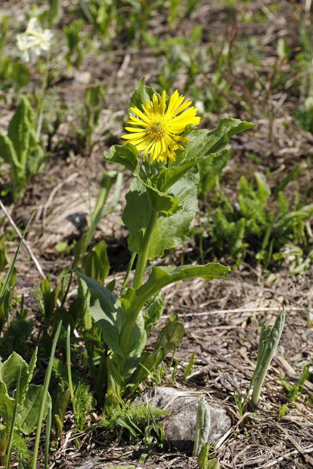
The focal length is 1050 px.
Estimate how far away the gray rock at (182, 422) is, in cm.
82.3
